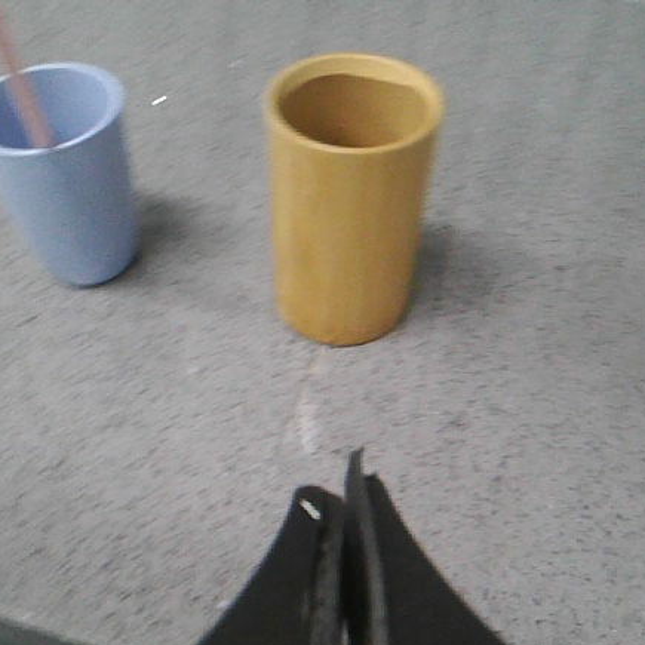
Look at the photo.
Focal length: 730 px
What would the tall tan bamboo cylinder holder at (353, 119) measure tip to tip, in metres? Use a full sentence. The object referred to as the tall tan bamboo cylinder holder at (353, 119) is roughly 0.149m long.
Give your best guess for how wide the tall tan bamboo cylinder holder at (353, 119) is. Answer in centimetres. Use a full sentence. Side to side, the width of the tall tan bamboo cylinder holder at (353, 119) is about 7.3cm.
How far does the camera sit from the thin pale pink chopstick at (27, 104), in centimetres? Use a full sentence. The thin pale pink chopstick at (27, 104) lies at roughly 31.6cm from the camera.
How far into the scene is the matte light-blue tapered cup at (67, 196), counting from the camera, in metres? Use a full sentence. The z-distance from the camera to the matte light-blue tapered cup at (67, 196) is 0.375m.
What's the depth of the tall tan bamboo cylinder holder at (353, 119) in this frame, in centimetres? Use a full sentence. The tall tan bamboo cylinder holder at (353, 119) has a depth from the camera of 38.0cm.
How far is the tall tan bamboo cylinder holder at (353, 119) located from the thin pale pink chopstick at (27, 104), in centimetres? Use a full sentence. The actual distance between the tall tan bamboo cylinder holder at (353, 119) and the thin pale pink chopstick at (27, 104) is close to 15.7cm.
